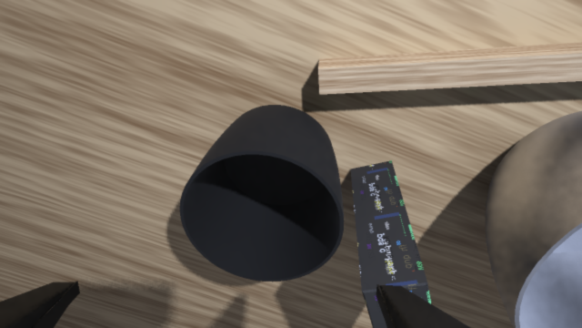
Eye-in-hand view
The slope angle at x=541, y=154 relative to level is 76°.
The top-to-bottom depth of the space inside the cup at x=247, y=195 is 7 centimetres.
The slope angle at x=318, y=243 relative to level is 89°.
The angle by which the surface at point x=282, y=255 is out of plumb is 2°.
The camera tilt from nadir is 31°.
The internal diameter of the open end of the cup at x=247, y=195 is 9 centimetres.
